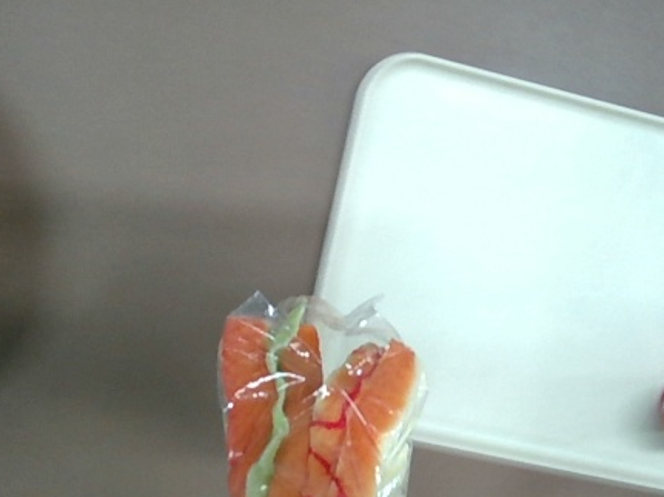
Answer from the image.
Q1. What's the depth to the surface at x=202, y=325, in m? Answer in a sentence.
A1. Measured from the camera, the surface at x=202, y=325 is 0.434 m away.

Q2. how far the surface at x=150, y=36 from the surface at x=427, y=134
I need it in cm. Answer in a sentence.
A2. The distance of the surface at x=150, y=36 from the surface at x=427, y=134 is about 18.9 cm.

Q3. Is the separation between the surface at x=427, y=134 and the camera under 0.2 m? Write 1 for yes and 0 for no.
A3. 0

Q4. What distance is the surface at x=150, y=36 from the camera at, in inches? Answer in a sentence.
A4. Along the camera's viewing axis, the surface at x=150, y=36 is 16.0 in out.

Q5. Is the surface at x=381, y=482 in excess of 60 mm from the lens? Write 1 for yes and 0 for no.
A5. 1

